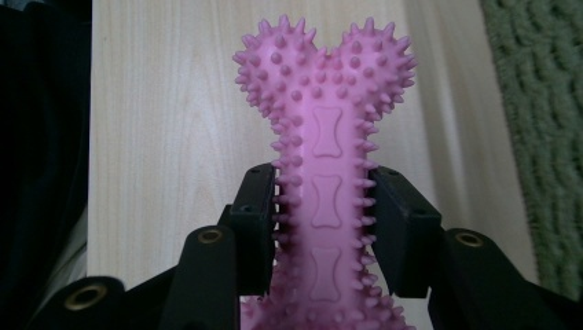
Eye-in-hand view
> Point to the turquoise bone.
I don't see any turquoise bone in this image.
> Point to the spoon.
I can't see the spoon here.
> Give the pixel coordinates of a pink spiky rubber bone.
(325, 158)
